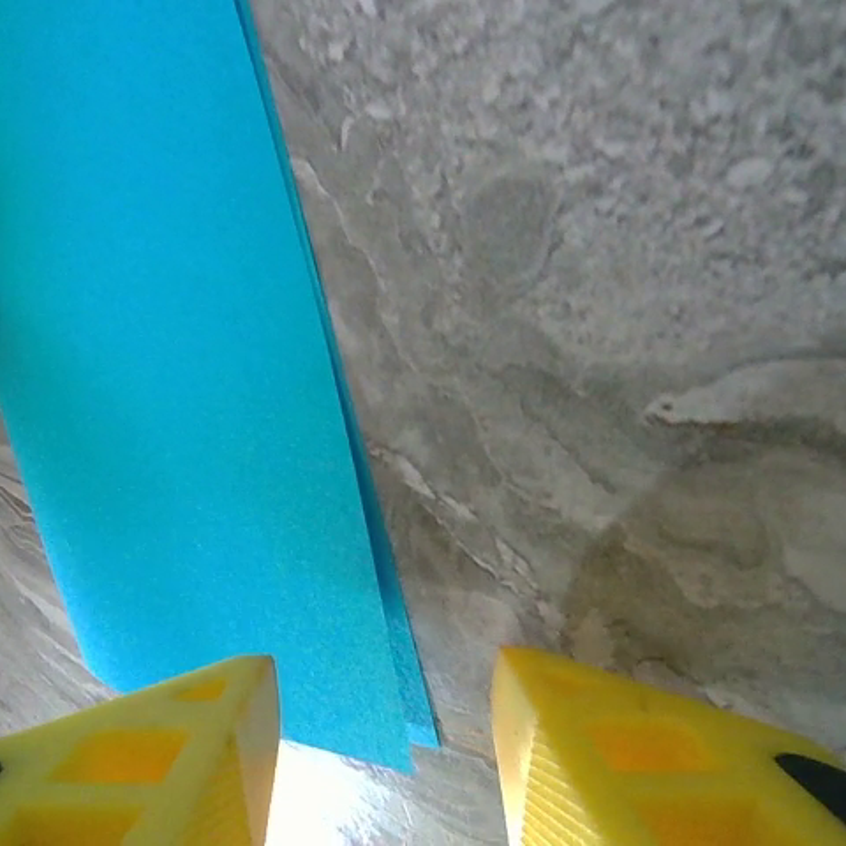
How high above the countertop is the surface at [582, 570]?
Its height is 0.0 inches.

